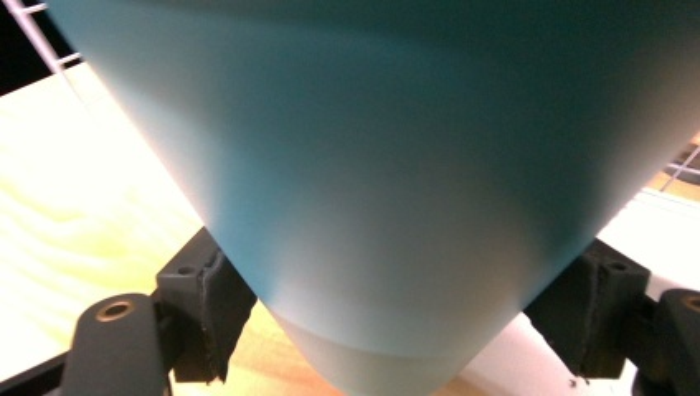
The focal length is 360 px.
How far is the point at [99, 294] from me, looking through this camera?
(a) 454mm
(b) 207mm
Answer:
(b)
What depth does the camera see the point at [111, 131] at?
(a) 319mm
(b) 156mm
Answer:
(a)
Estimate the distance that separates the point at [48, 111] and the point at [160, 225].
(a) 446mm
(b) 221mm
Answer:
(b)
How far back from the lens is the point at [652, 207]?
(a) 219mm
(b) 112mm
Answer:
(a)
